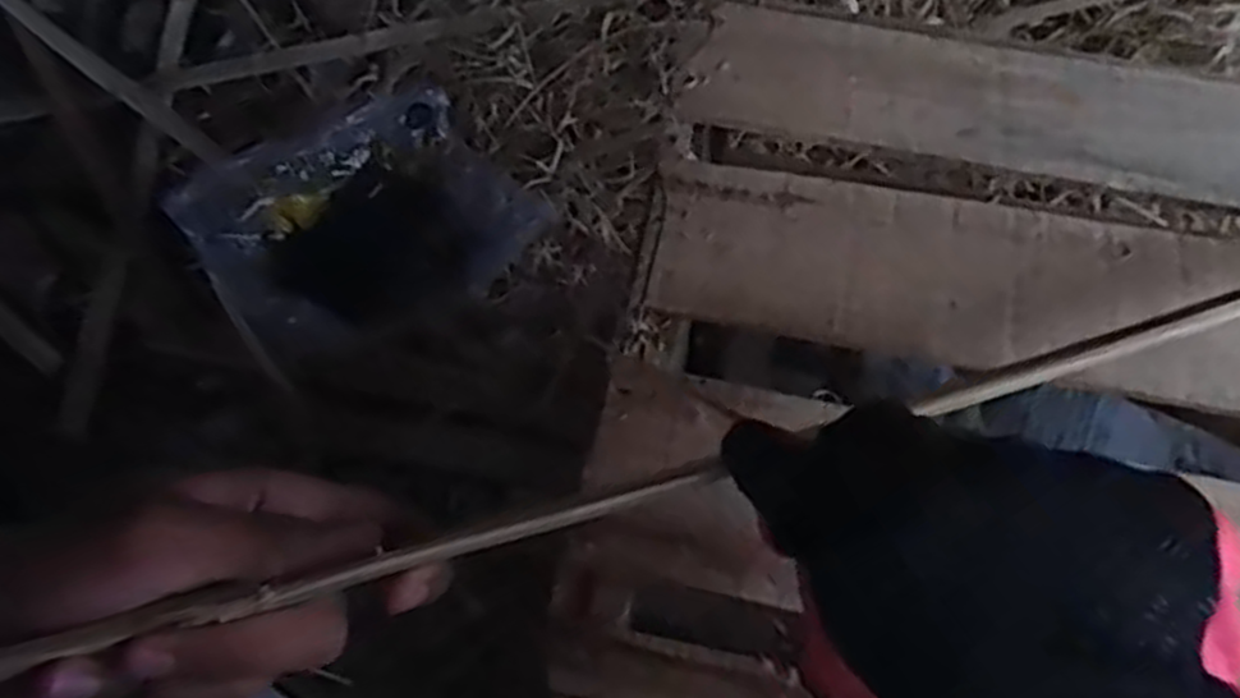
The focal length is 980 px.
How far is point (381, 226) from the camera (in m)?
0.83
